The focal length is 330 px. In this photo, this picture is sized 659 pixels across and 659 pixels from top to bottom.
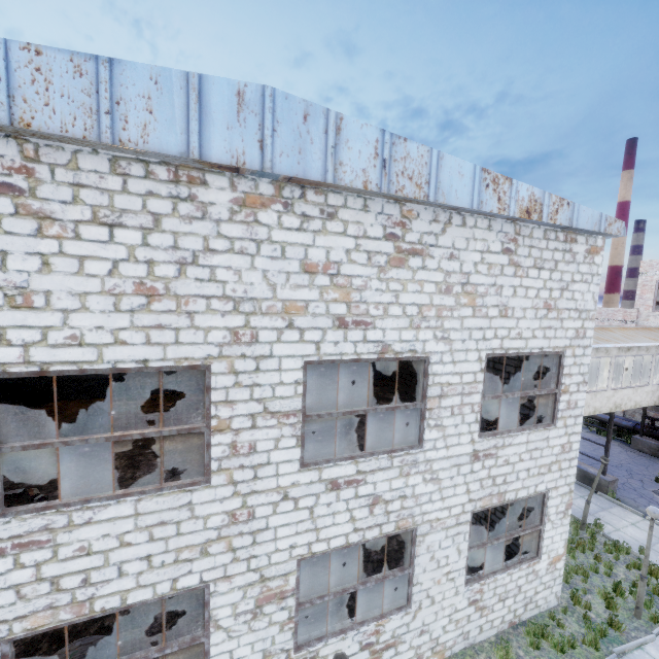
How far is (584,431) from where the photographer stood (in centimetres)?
2395

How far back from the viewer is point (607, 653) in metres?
8.73

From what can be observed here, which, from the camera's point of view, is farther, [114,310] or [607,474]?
[607,474]

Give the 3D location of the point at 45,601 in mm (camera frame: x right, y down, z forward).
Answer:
(-4278, 4107, 4969)

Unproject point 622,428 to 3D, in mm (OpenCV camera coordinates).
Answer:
(21393, 7256, 24062)

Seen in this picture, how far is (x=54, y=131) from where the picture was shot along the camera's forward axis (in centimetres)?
416

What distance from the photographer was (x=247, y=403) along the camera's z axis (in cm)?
579

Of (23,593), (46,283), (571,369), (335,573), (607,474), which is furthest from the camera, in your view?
(607,474)

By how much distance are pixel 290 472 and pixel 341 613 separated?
5.98 metres

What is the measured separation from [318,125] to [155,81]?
2371 mm

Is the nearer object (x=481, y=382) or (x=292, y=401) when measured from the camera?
(x=292, y=401)

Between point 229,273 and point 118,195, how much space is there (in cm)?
184

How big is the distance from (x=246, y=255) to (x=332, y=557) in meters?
10.6

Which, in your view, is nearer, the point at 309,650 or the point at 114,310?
the point at 114,310

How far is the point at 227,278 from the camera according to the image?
5.42 metres

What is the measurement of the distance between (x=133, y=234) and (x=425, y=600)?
10.0 metres

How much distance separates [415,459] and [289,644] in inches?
175

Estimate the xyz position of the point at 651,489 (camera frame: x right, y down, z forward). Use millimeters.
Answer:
(16312, 8117, 16703)

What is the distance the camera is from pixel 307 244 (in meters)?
5.87

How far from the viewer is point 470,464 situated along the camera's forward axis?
8000 millimetres

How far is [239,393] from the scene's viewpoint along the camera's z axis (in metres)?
5.71

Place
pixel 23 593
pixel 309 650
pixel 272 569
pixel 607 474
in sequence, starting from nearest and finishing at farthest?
pixel 23 593 → pixel 272 569 → pixel 309 650 → pixel 607 474

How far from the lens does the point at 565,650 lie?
8633 mm
